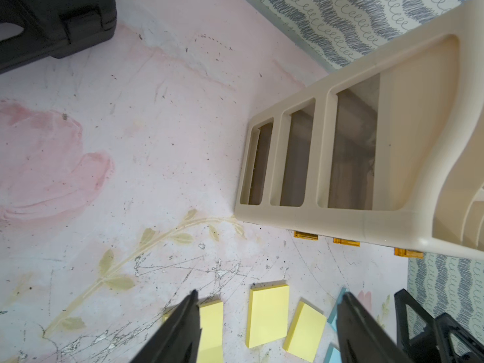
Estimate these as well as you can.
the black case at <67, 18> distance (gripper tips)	0.273m
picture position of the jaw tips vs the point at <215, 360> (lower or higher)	higher
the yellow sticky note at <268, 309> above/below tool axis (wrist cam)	down 0.246m
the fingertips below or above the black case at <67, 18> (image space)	below
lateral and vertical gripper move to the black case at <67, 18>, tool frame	left 0.176m; up 0.119m
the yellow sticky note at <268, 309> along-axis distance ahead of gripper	0.170m
